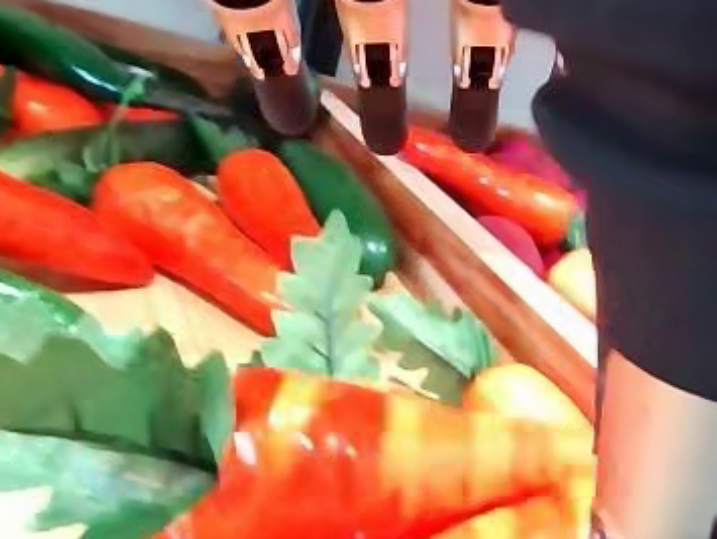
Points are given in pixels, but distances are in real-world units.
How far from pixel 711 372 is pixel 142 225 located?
277mm

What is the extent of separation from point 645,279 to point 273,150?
1.141 feet

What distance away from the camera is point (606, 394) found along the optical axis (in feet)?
0.23

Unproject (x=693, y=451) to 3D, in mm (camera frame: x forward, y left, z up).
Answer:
(62, -37, -20)

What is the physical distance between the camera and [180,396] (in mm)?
119

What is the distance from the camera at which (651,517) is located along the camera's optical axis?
0.07 metres

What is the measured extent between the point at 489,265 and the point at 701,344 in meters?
0.22

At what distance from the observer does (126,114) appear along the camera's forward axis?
36.0 centimetres

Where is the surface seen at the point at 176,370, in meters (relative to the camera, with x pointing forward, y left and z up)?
(0.117, 0.033, -0.019)

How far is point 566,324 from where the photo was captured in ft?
0.79

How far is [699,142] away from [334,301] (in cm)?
17.9

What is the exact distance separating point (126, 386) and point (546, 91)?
0.293 ft

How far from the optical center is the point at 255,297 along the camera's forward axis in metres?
0.29

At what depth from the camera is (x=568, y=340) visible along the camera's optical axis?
0.23 meters

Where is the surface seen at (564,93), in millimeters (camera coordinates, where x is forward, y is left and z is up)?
(59, -20, 17)

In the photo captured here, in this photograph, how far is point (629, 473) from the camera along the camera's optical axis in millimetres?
69

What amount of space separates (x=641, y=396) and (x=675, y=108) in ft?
0.10

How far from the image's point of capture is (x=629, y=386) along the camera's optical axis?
66mm
